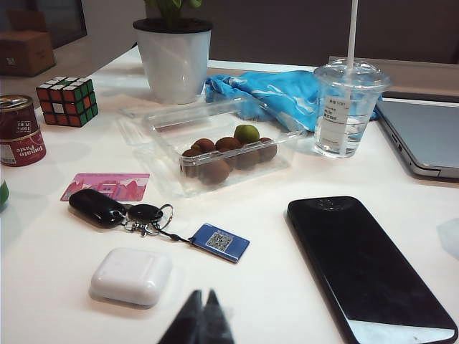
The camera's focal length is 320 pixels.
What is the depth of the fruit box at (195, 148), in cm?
42.0
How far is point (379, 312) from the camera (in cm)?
24.1
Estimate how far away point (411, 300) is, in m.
0.250
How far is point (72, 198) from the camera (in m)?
0.331
